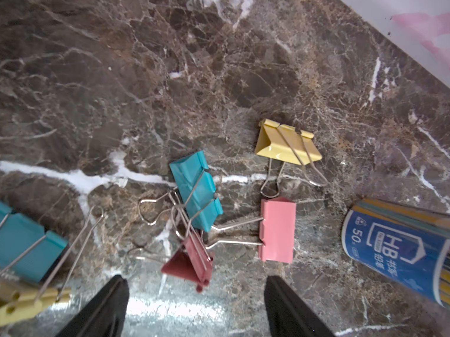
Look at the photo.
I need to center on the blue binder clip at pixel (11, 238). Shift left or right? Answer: left
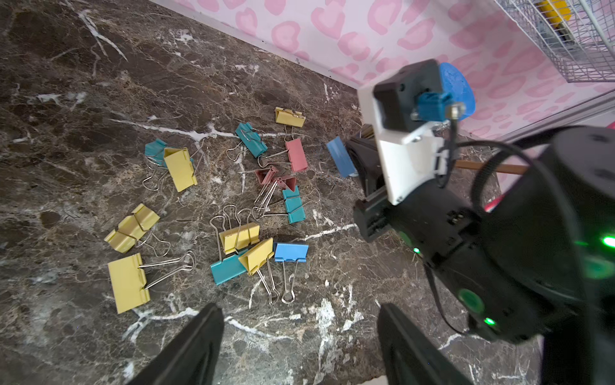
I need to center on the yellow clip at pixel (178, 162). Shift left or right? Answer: left
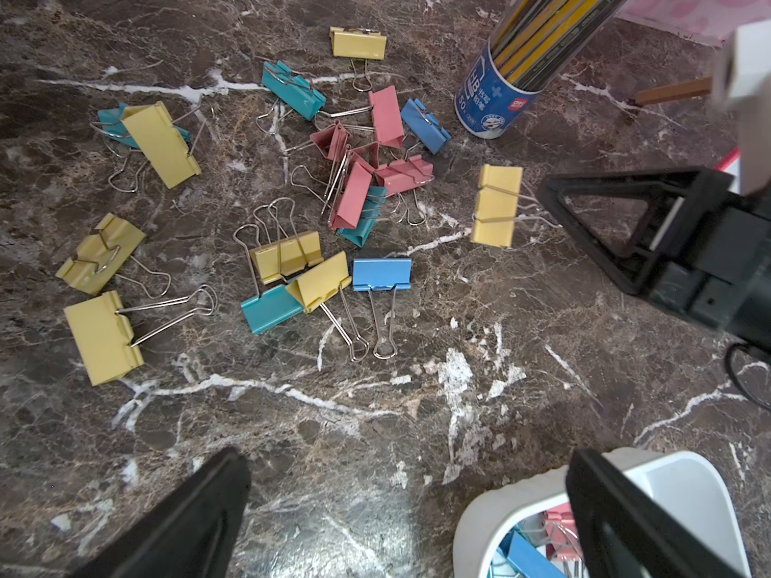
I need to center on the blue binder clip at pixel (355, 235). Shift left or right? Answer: left
